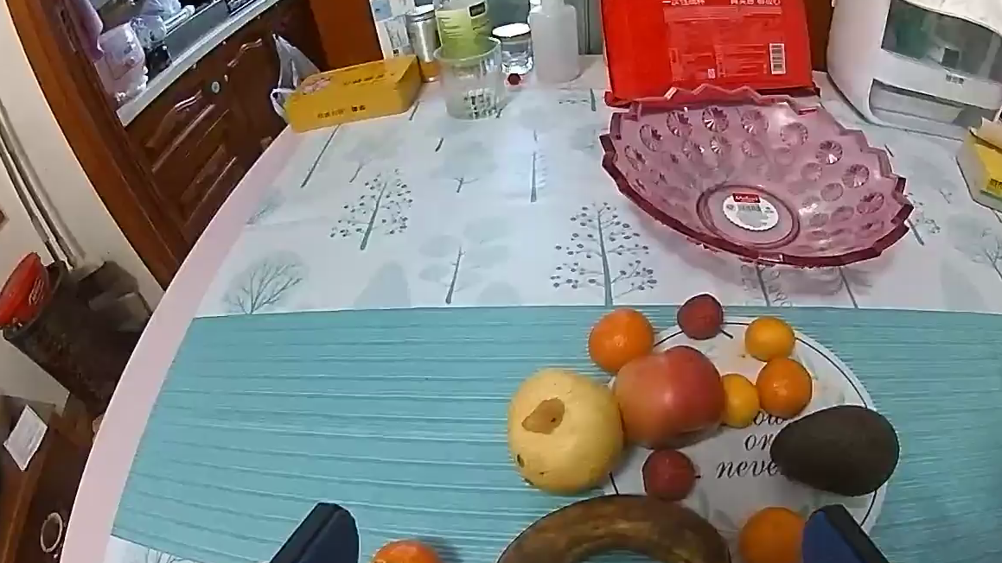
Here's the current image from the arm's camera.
Edge to edge, the red apple at pixel 670,395 spans 63 mm.
The white plate at pixel 737,477 and the red apple at pixel 670,395 sit about 78 mm from each other.
